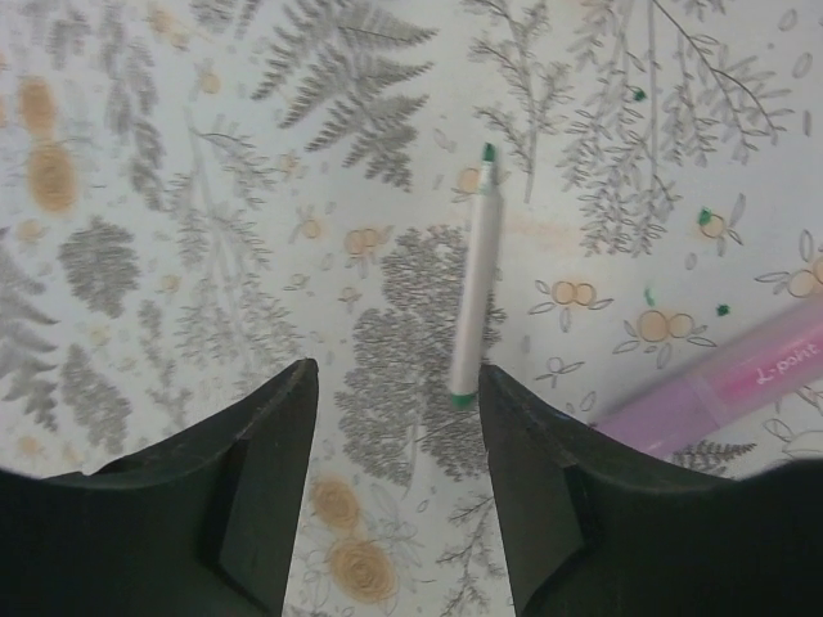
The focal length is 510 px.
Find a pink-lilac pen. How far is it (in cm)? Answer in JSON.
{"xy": [733, 386], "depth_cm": 17.9}
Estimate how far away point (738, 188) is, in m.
0.180
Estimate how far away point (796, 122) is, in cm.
17.1
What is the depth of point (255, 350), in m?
0.268
